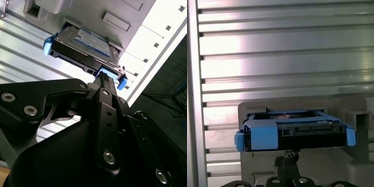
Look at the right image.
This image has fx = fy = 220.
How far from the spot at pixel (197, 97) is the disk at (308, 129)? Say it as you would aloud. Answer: twenty-two centimetres
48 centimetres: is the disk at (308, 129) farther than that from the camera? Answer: no
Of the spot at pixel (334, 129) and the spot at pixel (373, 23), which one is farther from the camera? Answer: the spot at pixel (373, 23)
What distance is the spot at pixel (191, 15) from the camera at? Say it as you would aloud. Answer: thirty-five centimetres
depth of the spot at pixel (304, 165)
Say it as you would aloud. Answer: thirty-six centimetres
